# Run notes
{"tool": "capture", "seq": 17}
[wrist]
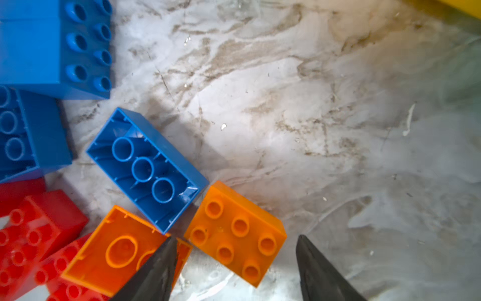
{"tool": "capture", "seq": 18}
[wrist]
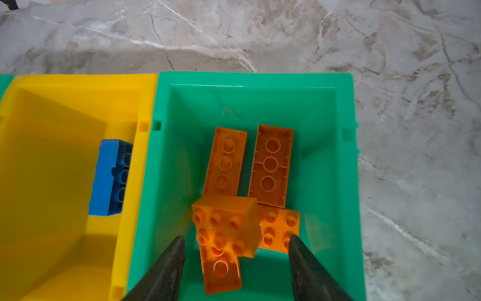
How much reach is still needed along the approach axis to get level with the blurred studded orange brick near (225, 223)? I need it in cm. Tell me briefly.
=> 1.5 cm forward.
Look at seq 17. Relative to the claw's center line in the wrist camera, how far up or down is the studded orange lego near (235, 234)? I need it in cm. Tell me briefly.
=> Roughly 1.2 cm up.
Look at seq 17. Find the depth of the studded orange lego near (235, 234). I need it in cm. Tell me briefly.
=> The camera is 8.7 cm from the studded orange lego near (235, 234).
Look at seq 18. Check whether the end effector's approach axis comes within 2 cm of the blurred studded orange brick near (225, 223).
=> yes
